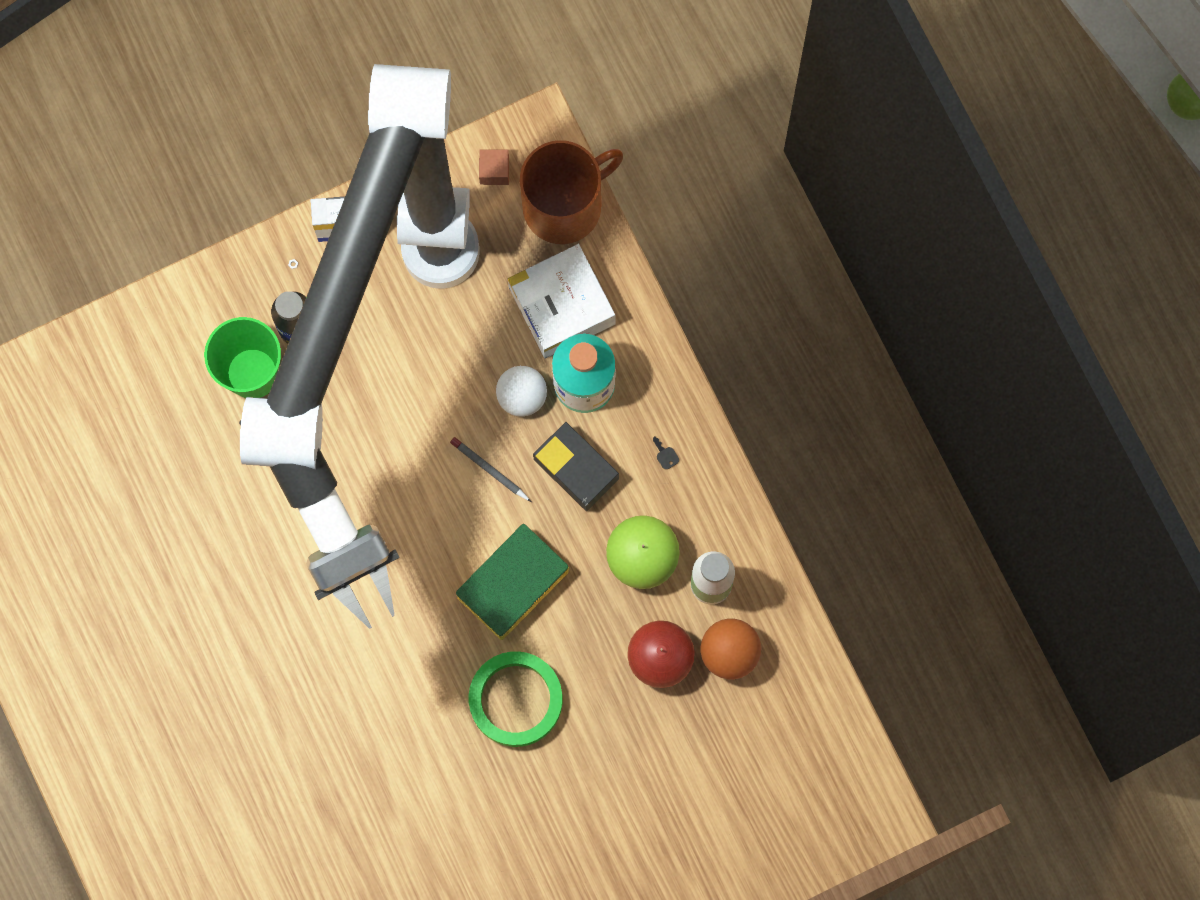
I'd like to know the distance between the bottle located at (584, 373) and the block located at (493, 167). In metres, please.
0.29
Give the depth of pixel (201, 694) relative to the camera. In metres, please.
3.60
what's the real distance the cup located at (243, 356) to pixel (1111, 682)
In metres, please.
1.21
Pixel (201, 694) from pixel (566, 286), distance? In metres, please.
0.61
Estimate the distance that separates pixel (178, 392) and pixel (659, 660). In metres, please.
0.63
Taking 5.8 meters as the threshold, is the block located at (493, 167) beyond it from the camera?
no
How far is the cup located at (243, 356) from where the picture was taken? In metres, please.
3.67
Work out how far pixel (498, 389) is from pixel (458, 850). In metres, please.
0.51
